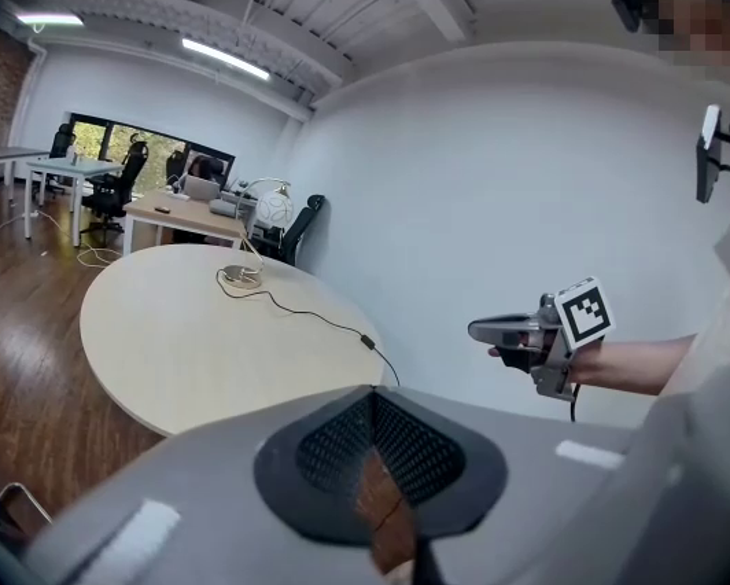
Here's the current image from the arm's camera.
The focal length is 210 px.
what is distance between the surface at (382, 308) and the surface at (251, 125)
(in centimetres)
413.7 centimetres.
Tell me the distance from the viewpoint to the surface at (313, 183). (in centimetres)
221.2 centimetres.
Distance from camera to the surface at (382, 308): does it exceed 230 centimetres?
No.
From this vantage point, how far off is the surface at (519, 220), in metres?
0.760 metres.
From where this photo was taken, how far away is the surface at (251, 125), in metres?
2.891 metres.
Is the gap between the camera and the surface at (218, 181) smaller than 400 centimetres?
Yes.
